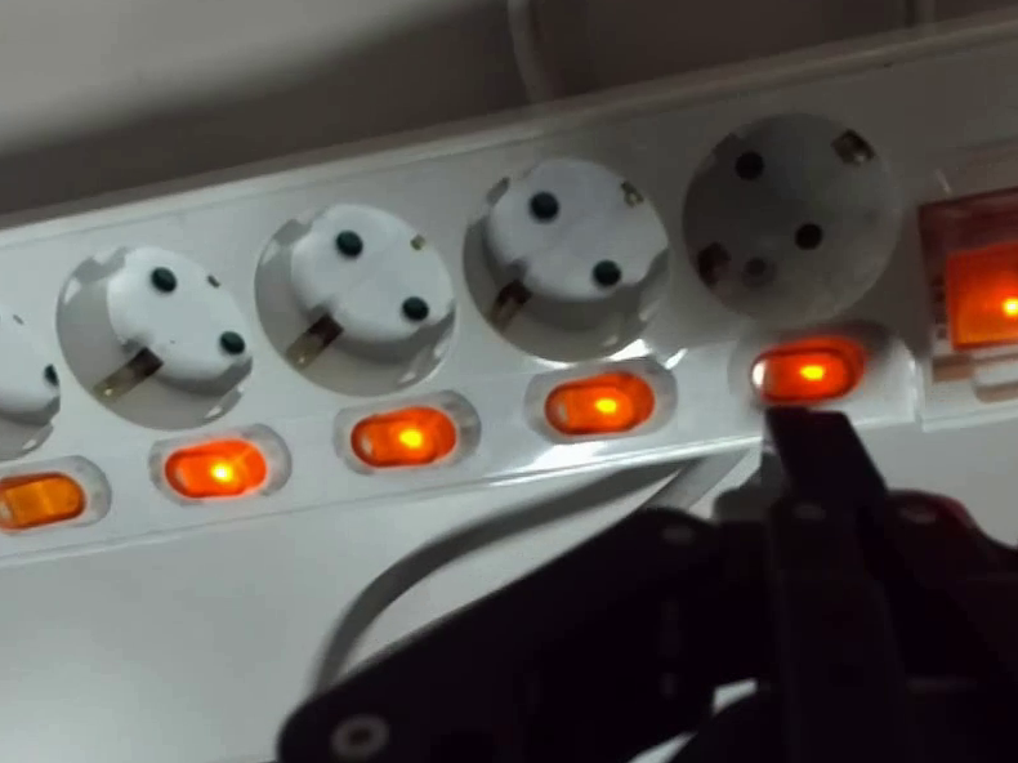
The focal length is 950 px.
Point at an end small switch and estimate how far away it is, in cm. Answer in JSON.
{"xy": [811, 374], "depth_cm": 18.6}
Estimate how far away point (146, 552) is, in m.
0.261
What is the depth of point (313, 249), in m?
0.195
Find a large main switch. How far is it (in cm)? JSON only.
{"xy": [1008, 293], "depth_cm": 17.8}
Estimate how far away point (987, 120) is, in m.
0.165
